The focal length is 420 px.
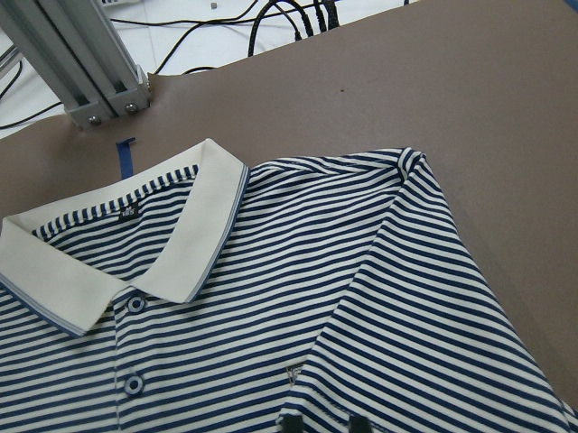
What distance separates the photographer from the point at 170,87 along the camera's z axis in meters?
0.371

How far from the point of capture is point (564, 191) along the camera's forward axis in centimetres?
26.9

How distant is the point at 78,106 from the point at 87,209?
3.62 inches

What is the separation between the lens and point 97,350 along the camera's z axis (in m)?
0.259

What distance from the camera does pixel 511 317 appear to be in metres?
0.238

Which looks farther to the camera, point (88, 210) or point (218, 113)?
point (218, 113)

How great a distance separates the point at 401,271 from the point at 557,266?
3.59 inches

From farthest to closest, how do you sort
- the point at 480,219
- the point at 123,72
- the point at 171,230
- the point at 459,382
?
the point at 123,72, the point at 171,230, the point at 480,219, the point at 459,382

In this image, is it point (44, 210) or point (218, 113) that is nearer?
point (44, 210)

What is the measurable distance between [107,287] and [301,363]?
0.453ft

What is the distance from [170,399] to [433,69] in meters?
0.308

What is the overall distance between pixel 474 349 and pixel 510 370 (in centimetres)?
1.9

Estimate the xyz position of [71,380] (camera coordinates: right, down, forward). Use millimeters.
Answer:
(-132, 100, 251)

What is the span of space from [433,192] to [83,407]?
0.823 ft

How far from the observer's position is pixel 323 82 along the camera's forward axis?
1.157 feet

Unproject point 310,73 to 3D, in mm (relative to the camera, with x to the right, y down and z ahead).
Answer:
(17, -123, 361)

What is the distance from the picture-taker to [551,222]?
0.855 feet

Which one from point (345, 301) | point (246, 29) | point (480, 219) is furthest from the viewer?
point (246, 29)

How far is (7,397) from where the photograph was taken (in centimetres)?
25.2

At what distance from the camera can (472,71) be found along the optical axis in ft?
1.094

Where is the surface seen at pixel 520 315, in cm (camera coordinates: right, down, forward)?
(13.2, 5.7, 23.8)

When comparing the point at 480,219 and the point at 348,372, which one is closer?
the point at 348,372

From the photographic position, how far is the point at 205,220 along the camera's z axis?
0.949ft
